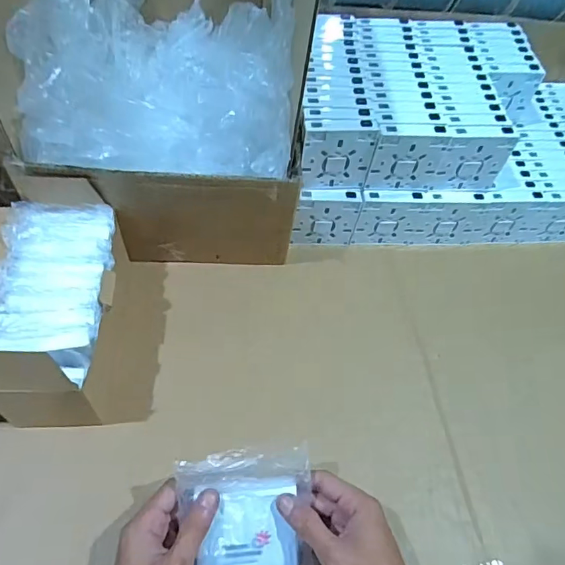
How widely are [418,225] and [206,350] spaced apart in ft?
1.10

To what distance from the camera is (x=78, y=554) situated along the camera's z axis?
432 mm

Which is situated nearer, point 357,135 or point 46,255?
point 46,255

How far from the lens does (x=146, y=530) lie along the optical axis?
344 mm

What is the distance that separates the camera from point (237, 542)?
36.7 cm

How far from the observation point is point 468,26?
0.69 m

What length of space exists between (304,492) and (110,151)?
1.204 ft

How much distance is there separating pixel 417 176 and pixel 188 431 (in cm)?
41.6

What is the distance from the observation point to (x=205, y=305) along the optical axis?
1.911ft

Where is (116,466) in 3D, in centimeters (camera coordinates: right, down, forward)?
(-17.3, 19.1, 46.7)

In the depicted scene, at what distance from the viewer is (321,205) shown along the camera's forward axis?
0.59m

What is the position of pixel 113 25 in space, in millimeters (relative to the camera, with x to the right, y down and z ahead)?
(-213, -323, 585)

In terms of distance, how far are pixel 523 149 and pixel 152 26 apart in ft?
1.81

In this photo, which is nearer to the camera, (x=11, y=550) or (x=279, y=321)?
(x=11, y=550)

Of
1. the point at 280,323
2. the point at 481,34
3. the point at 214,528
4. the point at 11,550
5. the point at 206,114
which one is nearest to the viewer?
the point at 214,528

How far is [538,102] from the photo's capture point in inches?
29.96

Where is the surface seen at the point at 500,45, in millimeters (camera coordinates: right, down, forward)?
(310, -336, 664)

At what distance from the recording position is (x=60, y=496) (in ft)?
1.47

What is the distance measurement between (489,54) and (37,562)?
81.0cm

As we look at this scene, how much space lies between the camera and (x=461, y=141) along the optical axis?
1.796 feet

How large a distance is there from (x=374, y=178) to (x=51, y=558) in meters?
0.54

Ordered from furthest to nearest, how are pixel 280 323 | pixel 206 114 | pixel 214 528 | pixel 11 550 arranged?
pixel 280 323 → pixel 206 114 → pixel 11 550 → pixel 214 528
